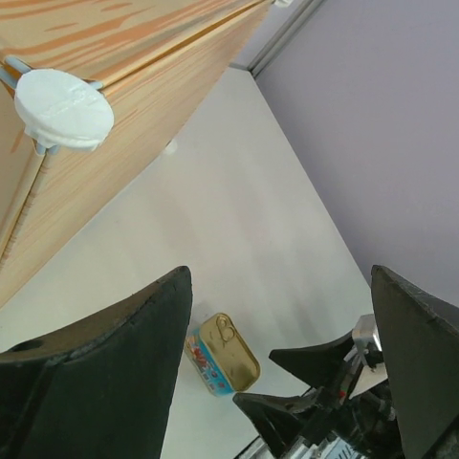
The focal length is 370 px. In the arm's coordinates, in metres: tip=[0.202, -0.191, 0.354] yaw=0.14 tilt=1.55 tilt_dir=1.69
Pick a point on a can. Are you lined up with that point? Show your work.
Can: pixel (218, 351)
Spot straight below the gripper: (46, 419)
Gap right in the picture ≈ 0.156 m
Gap up in the picture ≈ 0.092 m
Picture right, in the arm's axes = (cos(yaw), sin(yaw)) = (cos(0.14), sin(0.14)) = (0.990, 0.140)
Picture up, in the arm's axes = (-sin(yaw), cos(yaw)) = (-0.140, 0.990)
Move = gap right × picture right + gap up × picture up = 0.156 × (0.990, 0.140) + 0.092 × (-0.140, 0.990) = (0.142, 0.113) m
New position = tip + move = (0.202, -0.191) + (0.142, 0.113) = (0.344, -0.078) m
Length of the move = √(0.142² + 0.113²) = 0.181 m
Lined up (within 0.02 m)? 0.181 ≥ 0.02, so no
